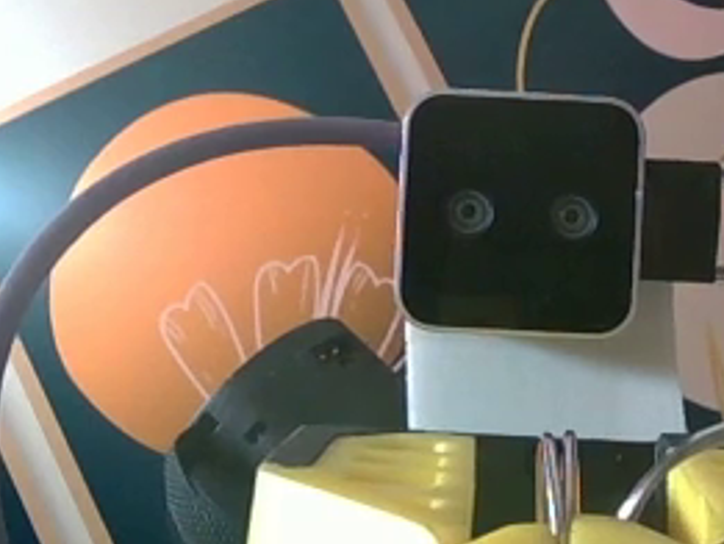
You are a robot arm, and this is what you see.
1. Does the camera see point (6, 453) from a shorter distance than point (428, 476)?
No
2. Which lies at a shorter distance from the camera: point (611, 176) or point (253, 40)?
Point (611, 176).
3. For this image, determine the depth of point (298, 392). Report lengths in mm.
The depth is 267 mm.
